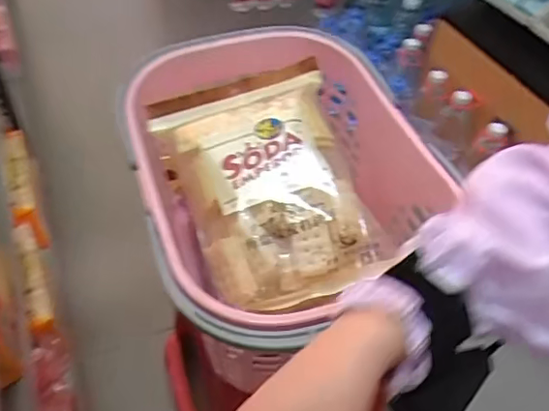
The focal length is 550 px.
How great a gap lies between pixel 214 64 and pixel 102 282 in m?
0.91

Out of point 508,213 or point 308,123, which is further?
point 308,123

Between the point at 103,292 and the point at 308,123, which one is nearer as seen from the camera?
the point at 308,123

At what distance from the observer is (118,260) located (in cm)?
141.6

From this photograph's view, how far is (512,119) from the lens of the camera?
4.438 ft

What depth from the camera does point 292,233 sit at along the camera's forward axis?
50.6 cm

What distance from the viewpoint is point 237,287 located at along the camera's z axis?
50.1 centimetres

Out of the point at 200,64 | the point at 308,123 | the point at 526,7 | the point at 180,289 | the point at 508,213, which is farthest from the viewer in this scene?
the point at 526,7

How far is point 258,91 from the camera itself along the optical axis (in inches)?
23.67

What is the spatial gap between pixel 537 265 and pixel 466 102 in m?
1.17

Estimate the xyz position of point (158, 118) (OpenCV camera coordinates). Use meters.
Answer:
(-0.129, -0.097, 0.599)

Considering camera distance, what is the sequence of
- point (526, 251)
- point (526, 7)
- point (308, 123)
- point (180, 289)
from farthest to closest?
point (526, 7) → point (308, 123) → point (180, 289) → point (526, 251)

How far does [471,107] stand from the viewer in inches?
53.45

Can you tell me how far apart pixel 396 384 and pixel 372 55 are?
1446mm

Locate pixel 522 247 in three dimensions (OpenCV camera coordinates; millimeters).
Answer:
(134, 22, 298)

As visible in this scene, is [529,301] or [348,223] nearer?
[529,301]

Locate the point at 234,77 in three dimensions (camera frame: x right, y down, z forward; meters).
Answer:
(-0.056, -0.179, 0.756)

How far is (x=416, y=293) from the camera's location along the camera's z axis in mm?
301

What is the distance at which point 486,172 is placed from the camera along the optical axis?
366 mm

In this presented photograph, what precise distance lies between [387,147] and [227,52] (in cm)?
27.6

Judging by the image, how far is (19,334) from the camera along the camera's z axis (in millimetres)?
805

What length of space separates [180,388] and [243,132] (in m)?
0.59

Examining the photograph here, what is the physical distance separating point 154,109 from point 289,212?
204 millimetres
